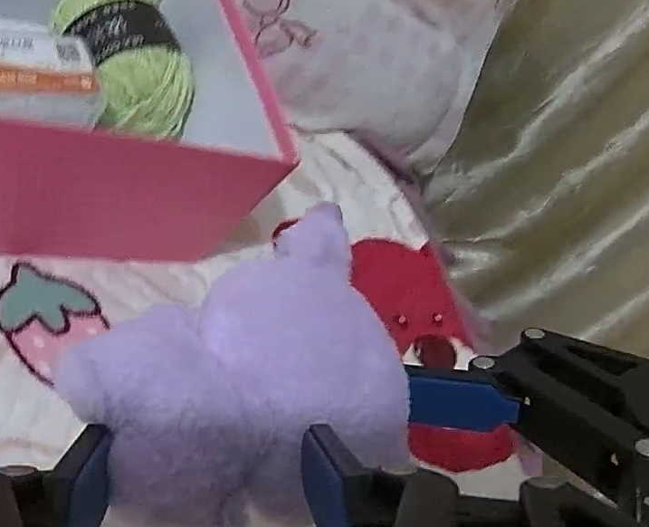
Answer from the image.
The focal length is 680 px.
The spot at (328, 438) appears at a camera distance of 13.6 centimetres.
Of the spot at (151, 251) and the spot at (483, 292), the camera is closer to the spot at (151, 251).
From the lens, the spot at (248, 468) is about 15.7 centimetres away.
Looking through the camera, the spot at (625, 111) is about 82.8 centimetres away.
The camera is separated from the spot at (502, 102) by 91.5 centimetres.
In this image, the depth of the spot at (481, 90) is roughly 92.7 centimetres.
The distance from the spot at (502, 102) to the spot at (328, 438) is 85.9 centimetres.
